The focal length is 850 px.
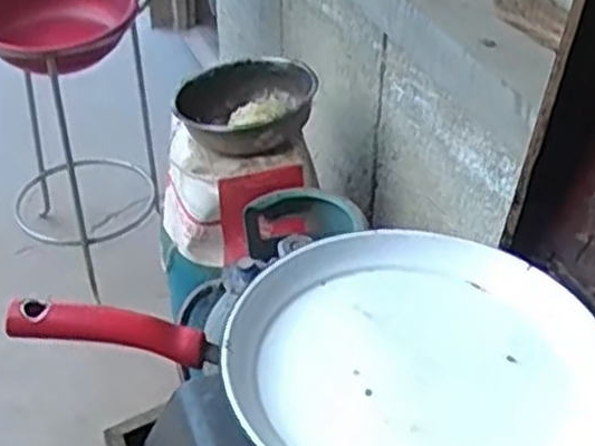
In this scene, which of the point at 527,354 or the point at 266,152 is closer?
the point at 527,354

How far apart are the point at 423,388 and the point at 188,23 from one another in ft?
7.77

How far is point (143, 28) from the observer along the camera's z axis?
2.78m

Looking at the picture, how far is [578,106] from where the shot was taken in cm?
84.3

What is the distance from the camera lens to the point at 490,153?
109.3 centimetres

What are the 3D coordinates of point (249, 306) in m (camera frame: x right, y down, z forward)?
(-0.040, 0.070, 0.711)

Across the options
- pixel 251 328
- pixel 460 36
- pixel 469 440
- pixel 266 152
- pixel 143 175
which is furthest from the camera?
pixel 143 175

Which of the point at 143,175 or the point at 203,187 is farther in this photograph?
the point at 143,175

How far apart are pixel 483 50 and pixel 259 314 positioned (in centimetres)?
45.0

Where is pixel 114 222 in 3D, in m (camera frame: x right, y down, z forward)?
(-0.460, -0.001, 2.122)

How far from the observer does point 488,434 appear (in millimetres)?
638

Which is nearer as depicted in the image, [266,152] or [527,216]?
[527,216]

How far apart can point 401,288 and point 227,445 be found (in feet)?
0.68

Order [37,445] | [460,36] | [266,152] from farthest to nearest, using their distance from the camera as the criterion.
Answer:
[37,445] > [266,152] > [460,36]

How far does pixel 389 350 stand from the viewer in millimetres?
706

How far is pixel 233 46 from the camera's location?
2.16 metres

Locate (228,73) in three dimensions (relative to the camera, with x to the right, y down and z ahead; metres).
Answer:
(-0.112, -0.243, 1.372)

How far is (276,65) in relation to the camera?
4.738 ft

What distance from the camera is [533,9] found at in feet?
3.29

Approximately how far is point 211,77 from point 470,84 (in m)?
0.47

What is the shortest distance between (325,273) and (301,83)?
61.7cm

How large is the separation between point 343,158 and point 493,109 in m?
0.55

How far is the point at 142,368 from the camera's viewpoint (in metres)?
1.71
